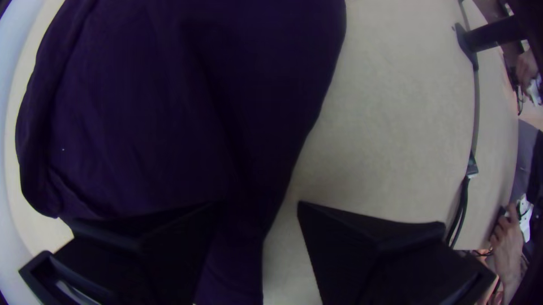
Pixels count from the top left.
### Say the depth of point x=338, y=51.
108 mm

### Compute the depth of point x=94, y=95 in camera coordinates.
108 mm

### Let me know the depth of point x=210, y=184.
113 mm

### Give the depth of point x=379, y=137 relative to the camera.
114 mm

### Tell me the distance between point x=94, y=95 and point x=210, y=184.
120 mm

